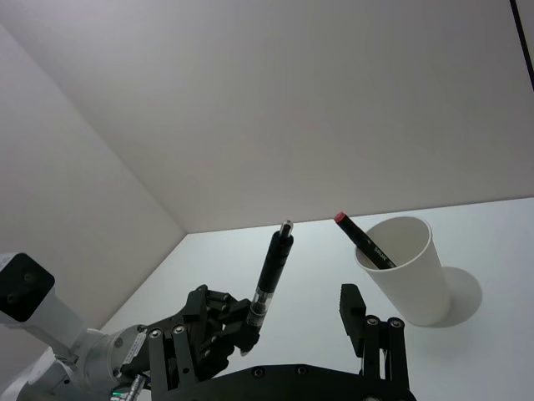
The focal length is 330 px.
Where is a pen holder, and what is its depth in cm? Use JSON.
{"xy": [414, 286], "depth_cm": 34.8}
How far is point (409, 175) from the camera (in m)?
0.528
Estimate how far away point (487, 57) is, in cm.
36.8
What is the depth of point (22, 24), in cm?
78.1
